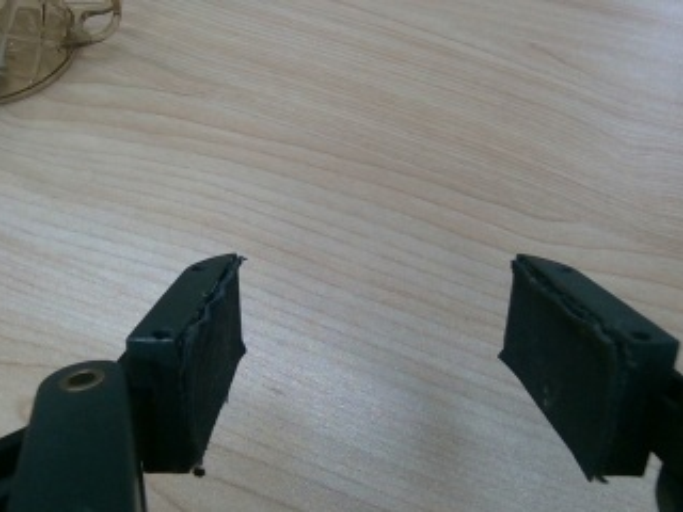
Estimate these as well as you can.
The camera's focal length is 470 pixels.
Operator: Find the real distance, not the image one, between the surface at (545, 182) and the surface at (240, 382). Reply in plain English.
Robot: The actual distance between the surface at (545, 182) and the surface at (240, 382) is close to 13.3cm.
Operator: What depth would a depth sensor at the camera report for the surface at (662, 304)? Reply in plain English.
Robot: The camera sees the surface at (662, 304) at a depth of 15.3cm.
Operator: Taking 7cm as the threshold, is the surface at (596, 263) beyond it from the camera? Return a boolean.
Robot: true
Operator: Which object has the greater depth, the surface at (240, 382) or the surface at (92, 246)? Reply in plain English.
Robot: In terms of distance to the camera, between the surface at (240, 382) and the surface at (92, 246) the larger belongs to the surface at (92, 246).
